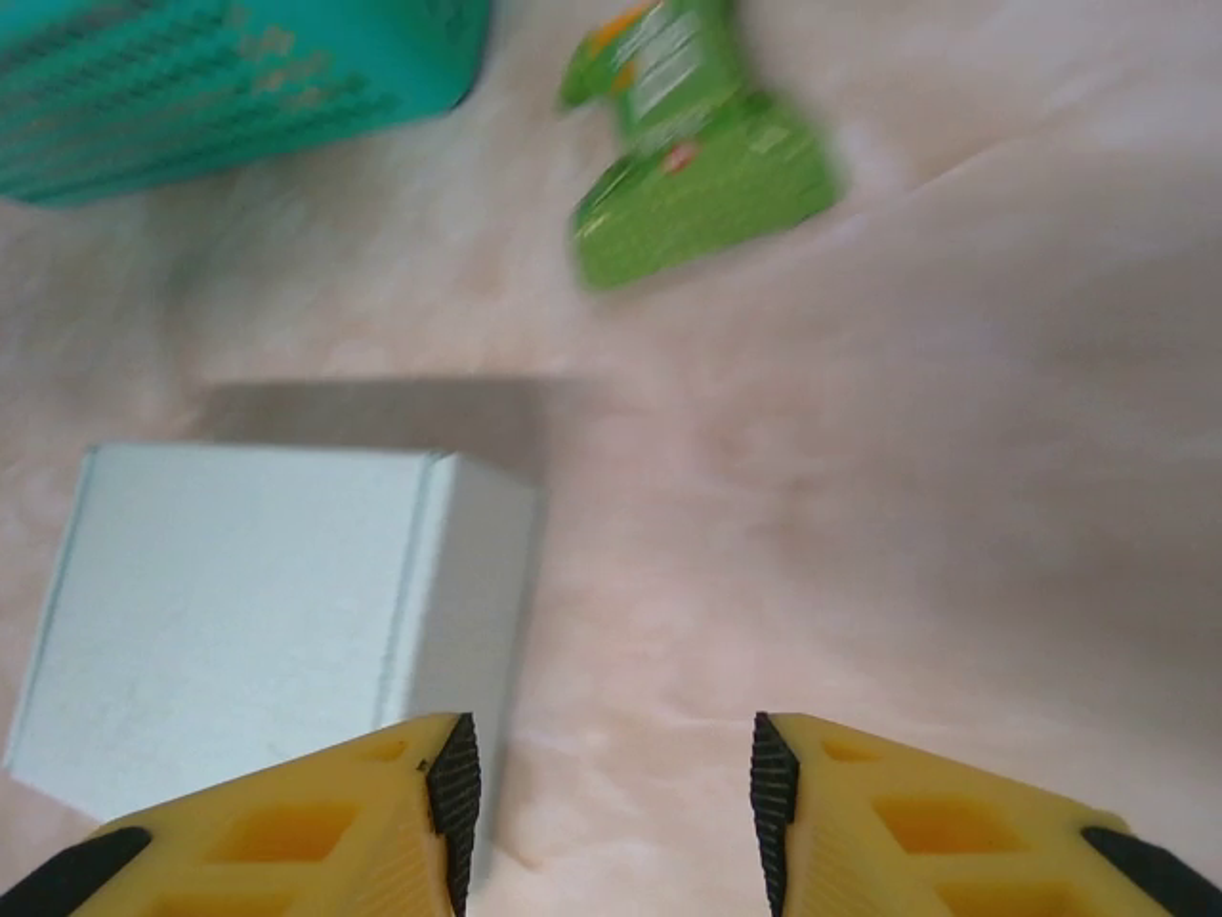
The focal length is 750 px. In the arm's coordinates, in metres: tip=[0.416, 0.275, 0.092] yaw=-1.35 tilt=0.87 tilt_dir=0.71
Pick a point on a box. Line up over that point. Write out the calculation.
Box: pixel (256, 606)
Spot straight below the gripper: (793, 724)
Error right in the picture ≈ -0.119 m
Error up in the picture ≈ 0.027 m
Picture right, in the arm's axes = (cos(yaw), sin(yaw)) = (cos(-1.35), sin(-1.35)) = (0.219, -0.976)
Picture up, in the arm's axes = (-sin(yaw), cos(yaw)) = (0.976, 0.219)
Move = error right × picture right + error up × picture up = -0.119 × (0.219, -0.976) + 0.027 × (0.976, 0.219) = (0.000, 0.122) m
New position = tip + move = (0.416, 0.275) + (0.000, 0.122) = (0.416, 0.397) m
Length of the move = √(0.000² + 0.122²) = 0.122 m
Lined up before moving (within 0.02 m)? 0.122 ≥ 0.02, so no
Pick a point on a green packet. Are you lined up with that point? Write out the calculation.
Green packet: pixel (722, 167)
Spot straight below the gripper: (793, 724)
Error right in the picture ≈ -0.003 m
Error up in the picture ≈ 0.131 m
Picture right, in the arm's axes = (cos(yaw), sin(yaw)) = (cos(-1.35), sin(-1.35)) = (0.219, -0.976)
Picture up, in the arm's axes = (-sin(yaw), cos(yaw)) = (0.976, 0.219)
Move = error right × picture right + error up × picture up = -0.003 × (0.219, -0.976) + 0.131 × (0.976, 0.219) = (0.127, 0.032) m
New position = tip + move = (0.416, 0.275) + (0.127, 0.032) = (0.543, 0.307) m
Length of the move = √(0.127² + 0.032²) = 0.131 m
Lined up (within 0.02 m)? 0.131 ≥ 0.02, so no
